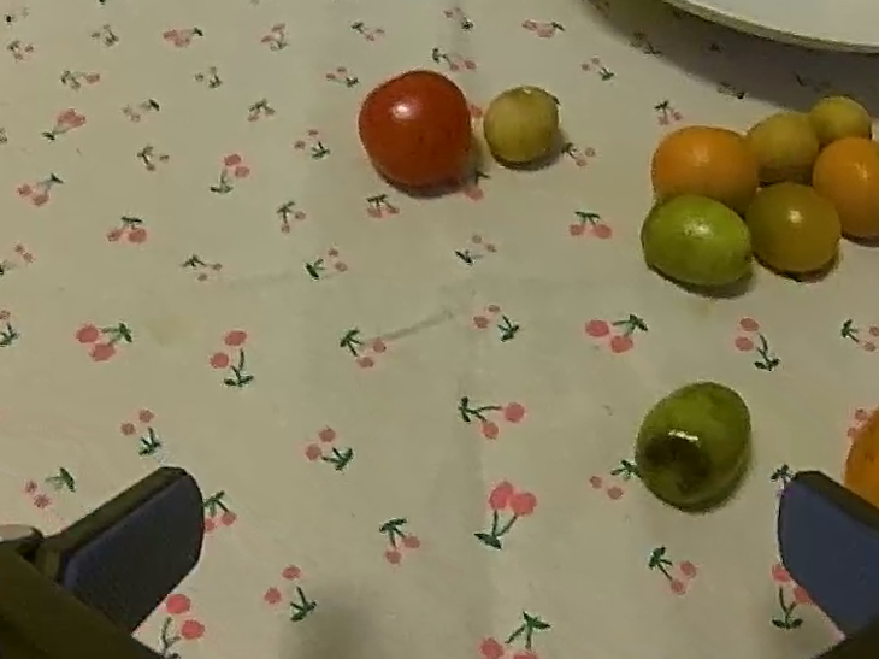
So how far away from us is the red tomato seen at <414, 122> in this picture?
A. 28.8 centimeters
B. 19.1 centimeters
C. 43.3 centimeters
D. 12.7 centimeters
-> A
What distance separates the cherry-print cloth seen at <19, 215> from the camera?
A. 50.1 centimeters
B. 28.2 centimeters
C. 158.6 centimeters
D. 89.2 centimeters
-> B
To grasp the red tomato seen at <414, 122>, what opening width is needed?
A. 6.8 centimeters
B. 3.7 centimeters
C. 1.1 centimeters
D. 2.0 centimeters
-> B
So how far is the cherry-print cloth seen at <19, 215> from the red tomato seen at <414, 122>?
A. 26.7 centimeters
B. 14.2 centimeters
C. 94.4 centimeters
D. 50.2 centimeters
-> B
